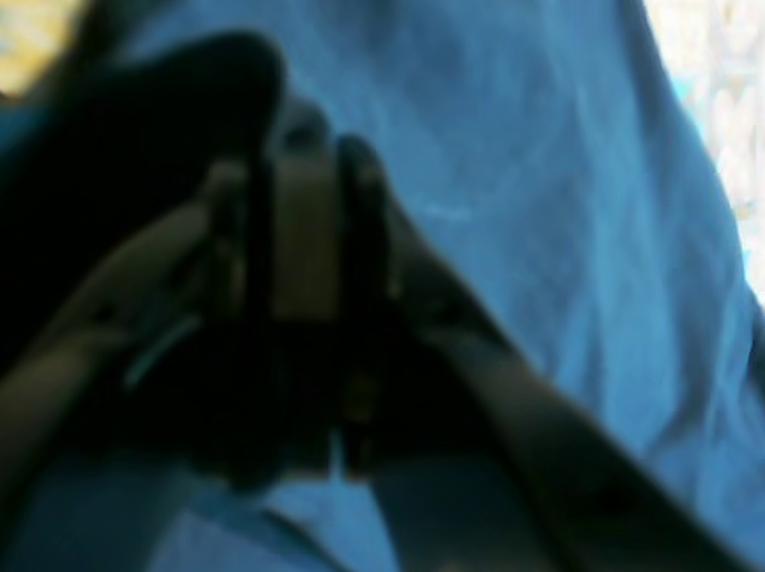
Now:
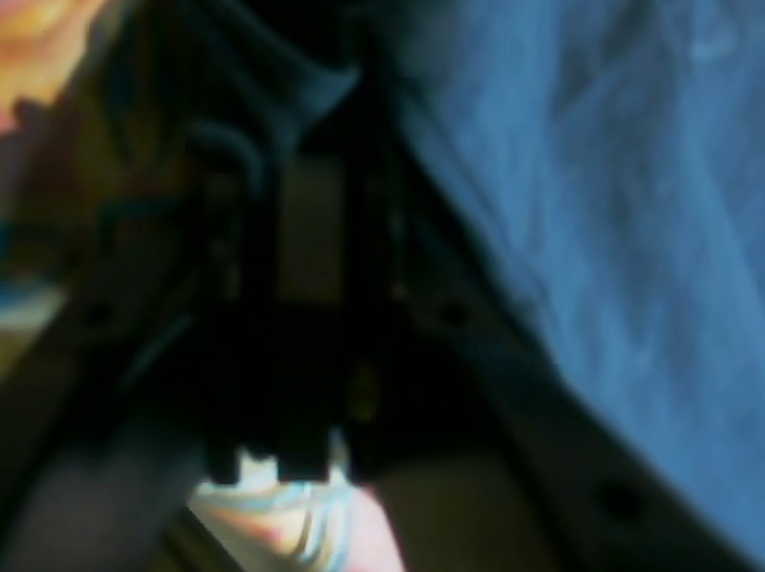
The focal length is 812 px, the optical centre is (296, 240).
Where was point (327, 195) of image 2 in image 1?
on the gripper
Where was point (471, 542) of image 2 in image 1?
on the gripper
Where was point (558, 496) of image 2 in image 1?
on the gripper
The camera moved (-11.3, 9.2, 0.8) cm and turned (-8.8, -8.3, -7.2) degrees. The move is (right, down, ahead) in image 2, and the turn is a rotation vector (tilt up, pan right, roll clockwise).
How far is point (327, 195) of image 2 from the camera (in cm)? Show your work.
In image 1: it moves with the camera, so can't triangulate
Depth ≈ 10.2 cm
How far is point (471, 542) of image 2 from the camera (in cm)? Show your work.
In image 1: it moves with the camera, so can't triangulate
Depth ≈ 7.8 cm
